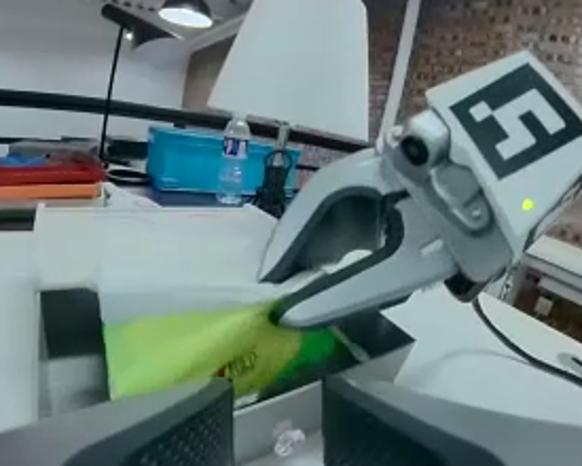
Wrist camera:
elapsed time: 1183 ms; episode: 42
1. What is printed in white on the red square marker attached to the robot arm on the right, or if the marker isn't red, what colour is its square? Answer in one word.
Black
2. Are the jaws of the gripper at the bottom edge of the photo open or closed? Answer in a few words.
They are open.
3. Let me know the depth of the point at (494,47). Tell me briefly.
About 172.3 cm.
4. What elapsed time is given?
The elapsed time is 1183 ms.
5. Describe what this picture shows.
A grey robot gripper with a black and white marker holds a green and white packet over an open box, with a blue bin and a plastic bottle in the background.
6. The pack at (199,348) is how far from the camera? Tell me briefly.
Estimated at 15.5 cm.
